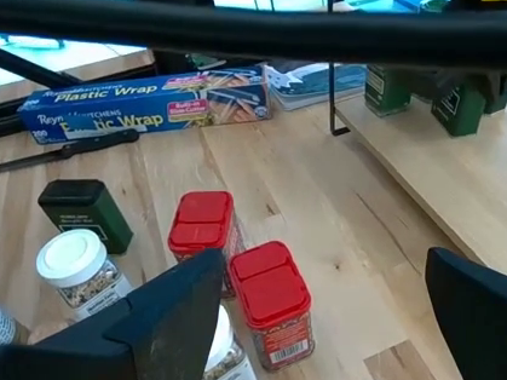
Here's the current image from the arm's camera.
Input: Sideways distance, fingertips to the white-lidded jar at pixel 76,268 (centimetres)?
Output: left by 15.9
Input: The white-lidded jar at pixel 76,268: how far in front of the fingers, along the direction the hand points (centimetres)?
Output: 14.0
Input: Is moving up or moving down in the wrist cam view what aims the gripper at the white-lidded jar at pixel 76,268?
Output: down
